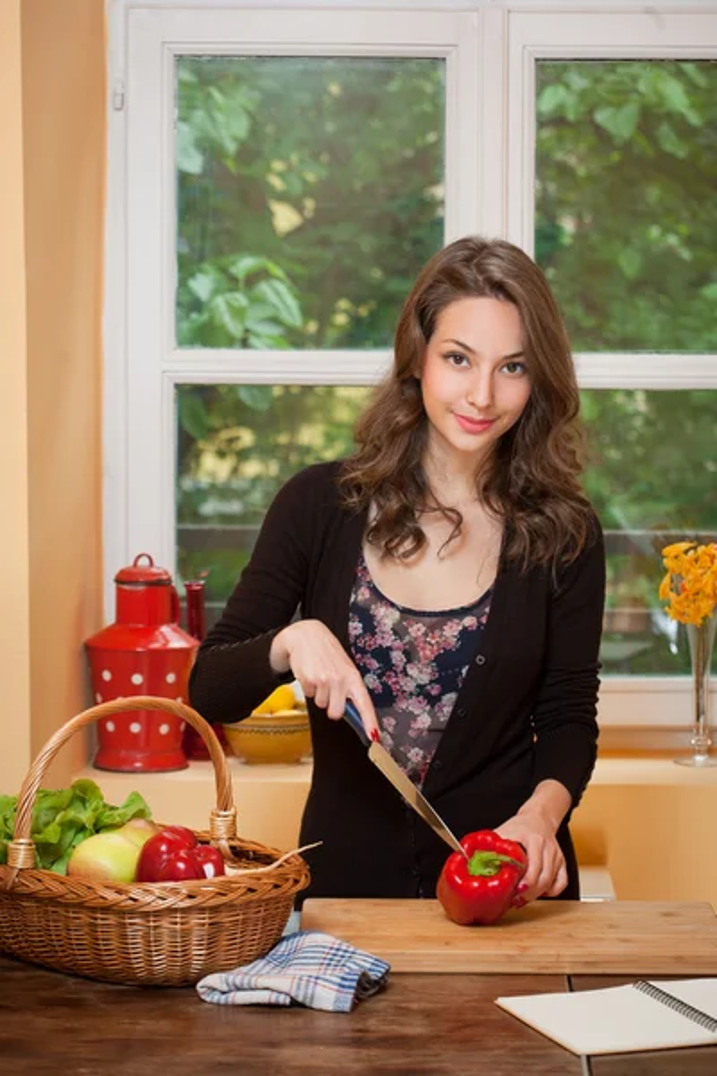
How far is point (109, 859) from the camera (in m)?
2.26
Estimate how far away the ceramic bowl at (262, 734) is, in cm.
375.8
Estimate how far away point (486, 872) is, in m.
2.43
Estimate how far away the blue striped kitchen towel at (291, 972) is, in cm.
218.9
